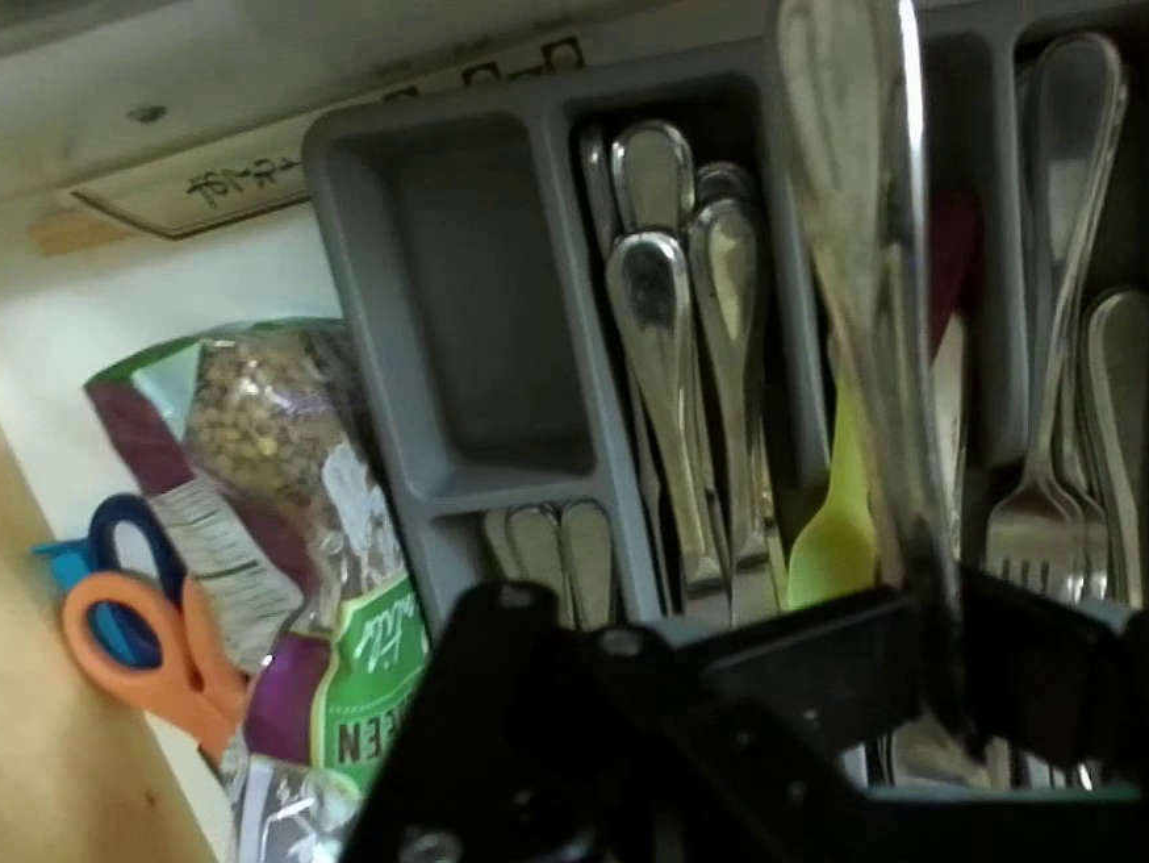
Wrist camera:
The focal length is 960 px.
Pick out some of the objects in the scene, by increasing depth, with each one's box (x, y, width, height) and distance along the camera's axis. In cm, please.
silver fork: [1020, 33, 107, 567]; 27.6 cm
silver butter knife: [578, 125, 95, 483]; 28.2 cm
silver butter knife: [610, 120, 112, 417]; 28.3 cm
silver butter knife: [686, 197, 94, 429]; 28.5 cm
silver butter knife: [606, 230, 122, 396]; 28.6 cm
yellow-green plastic spoon: [786, 372, 92, 238]; 31.4 cm
silver fork: [985, 314, 104, 287]; 31.8 cm
blue scissors: [34, 493, 151, 177]; 36.6 cm
orange scissors: [62, 571, 185, 195]; 36.7 cm

